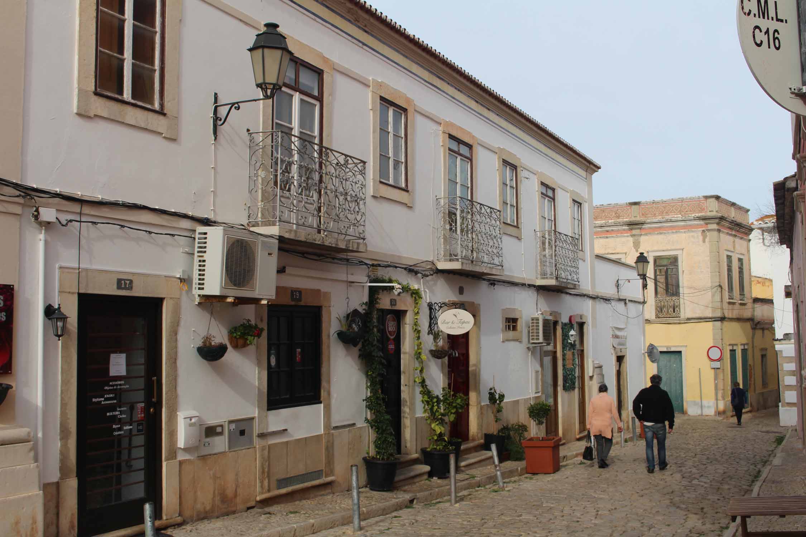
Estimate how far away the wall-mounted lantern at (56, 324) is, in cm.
675.4
